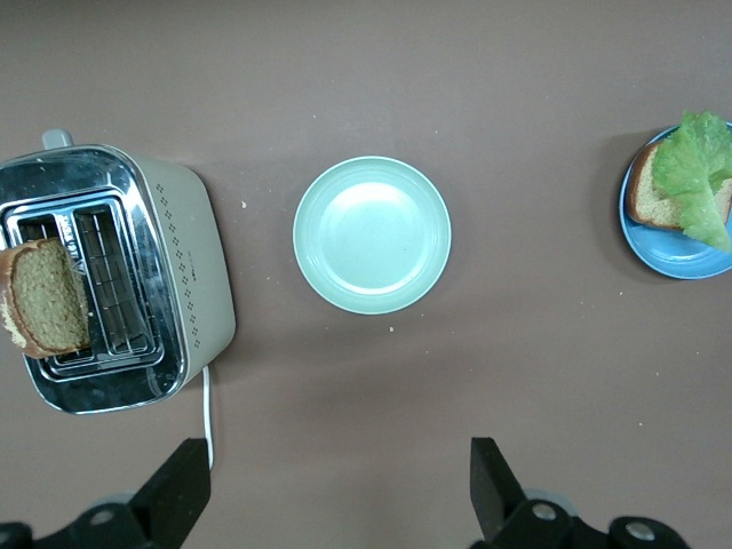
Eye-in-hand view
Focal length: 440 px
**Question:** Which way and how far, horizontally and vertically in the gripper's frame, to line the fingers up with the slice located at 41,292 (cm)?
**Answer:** Left: 28.0 cm; up: 3.1 cm

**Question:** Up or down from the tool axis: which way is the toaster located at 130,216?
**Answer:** Up

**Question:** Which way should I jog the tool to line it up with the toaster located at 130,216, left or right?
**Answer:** Left

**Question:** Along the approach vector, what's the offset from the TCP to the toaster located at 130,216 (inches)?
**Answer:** 9.5 in

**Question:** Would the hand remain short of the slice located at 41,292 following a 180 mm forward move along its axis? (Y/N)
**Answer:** Y

